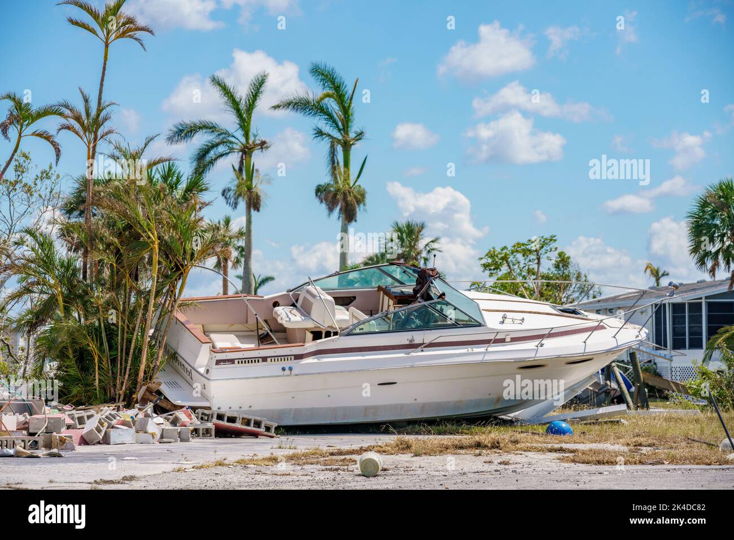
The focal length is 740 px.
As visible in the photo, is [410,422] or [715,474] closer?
[715,474]

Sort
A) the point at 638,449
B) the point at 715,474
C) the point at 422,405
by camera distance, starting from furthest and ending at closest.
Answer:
the point at 422,405
the point at 638,449
the point at 715,474

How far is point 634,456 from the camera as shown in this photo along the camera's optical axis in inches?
332

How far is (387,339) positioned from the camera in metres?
12.9

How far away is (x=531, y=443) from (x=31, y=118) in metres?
12.2

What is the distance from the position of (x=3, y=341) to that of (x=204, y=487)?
39.7 feet

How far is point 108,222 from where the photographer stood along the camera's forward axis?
44.8ft

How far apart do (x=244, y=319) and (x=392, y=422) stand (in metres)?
3.89

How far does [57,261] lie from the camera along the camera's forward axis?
518 inches

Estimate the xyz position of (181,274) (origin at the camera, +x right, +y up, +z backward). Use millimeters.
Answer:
(-3351, -77, -13336)

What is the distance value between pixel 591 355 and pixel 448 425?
2885 millimetres

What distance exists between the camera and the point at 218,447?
10.4 m

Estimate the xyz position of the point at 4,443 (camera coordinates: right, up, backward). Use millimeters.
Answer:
(-4673, -2240, -9523)

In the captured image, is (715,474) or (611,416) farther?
(611,416)

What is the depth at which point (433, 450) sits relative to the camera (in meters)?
9.20

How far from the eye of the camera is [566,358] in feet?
42.3

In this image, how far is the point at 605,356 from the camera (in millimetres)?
13406

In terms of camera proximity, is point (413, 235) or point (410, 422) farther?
point (413, 235)

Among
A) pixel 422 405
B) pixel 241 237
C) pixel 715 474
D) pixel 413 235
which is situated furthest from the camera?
pixel 413 235

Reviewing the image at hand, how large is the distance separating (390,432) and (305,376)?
70.3 inches

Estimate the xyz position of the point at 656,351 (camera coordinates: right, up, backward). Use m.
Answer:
(9.64, -2.72, -24.58)

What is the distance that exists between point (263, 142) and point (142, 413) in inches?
626

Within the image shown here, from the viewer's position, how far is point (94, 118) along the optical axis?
609 inches
